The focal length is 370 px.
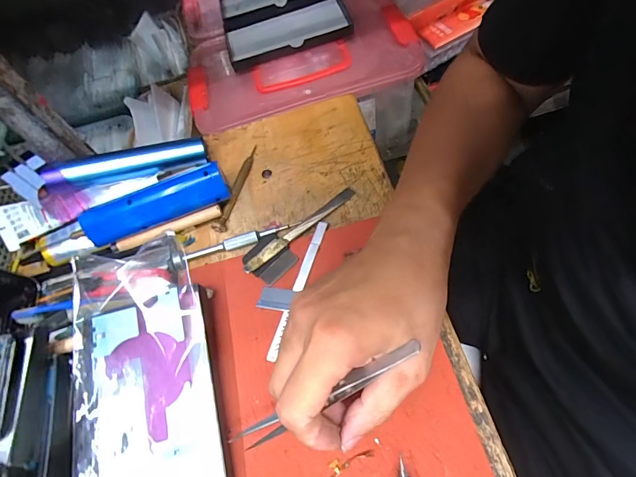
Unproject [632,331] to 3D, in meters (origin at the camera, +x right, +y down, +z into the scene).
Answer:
(0.246, 0.073, 0.292)

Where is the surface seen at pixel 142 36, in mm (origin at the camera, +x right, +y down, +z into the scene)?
(-275, -316, 583)

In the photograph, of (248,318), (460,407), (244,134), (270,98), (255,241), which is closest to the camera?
(460,407)

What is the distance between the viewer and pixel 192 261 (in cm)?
34.4

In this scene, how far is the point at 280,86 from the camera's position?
48.2cm

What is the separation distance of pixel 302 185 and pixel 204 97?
231 mm

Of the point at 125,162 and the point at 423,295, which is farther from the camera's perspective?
the point at 125,162

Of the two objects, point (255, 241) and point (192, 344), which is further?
point (255, 241)

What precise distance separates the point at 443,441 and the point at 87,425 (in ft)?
0.80

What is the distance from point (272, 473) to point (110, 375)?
136mm

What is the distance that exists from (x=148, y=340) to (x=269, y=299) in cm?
9.5

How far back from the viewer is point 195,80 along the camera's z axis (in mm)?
513

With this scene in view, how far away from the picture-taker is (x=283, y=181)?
0.38 metres

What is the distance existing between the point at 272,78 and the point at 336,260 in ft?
0.97

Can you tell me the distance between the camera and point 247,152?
404 millimetres

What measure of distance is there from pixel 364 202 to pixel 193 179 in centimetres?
15.6

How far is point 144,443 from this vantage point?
0.843 ft

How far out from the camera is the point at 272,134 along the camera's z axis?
40.9 centimetres

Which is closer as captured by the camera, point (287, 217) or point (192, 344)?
point (192, 344)

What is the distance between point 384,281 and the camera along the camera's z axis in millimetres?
207

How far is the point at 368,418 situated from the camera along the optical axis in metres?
0.21

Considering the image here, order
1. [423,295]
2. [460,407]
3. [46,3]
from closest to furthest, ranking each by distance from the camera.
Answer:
[423,295]
[460,407]
[46,3]

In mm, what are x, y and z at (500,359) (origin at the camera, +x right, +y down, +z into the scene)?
(207, 137, 421)
